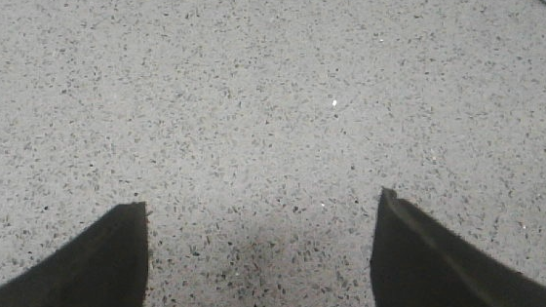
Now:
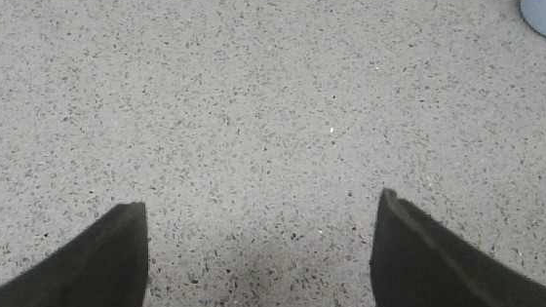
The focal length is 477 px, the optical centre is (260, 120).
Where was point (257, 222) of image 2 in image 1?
[259, 195]
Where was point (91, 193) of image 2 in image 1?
[91, 166]
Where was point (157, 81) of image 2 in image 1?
[156, 53]
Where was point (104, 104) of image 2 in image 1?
[103, 77]
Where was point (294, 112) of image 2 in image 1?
[297, 85]
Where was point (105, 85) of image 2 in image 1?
[104, 57]
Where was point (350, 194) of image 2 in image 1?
[353, 167]
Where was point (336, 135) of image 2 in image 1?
[339, 108]
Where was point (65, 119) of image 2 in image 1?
[64, 91]
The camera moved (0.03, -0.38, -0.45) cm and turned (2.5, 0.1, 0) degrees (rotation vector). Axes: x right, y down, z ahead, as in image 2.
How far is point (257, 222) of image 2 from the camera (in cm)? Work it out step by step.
Same point in image 1: (259, 195)
Lens distortion: small
Corrected for the turn = (259, 195) rotated by (-2.5, -0.1, 0) degrees = (258, 216)
Parallax in y = 216 - 222 = -6 px, too small to triangulate
Depth ≈ 26.2 cm
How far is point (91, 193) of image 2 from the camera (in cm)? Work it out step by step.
Same point in image 1: (91, 166)
Lens distortion: small
Corrected for the turn = (91, 166) rotated by (-2.5, -0.1, 0) degrees = (89, 187)
Parallax in y = 187 - 193 = -6 px, too small to triangulate
Depth ≈ 26.7 cm
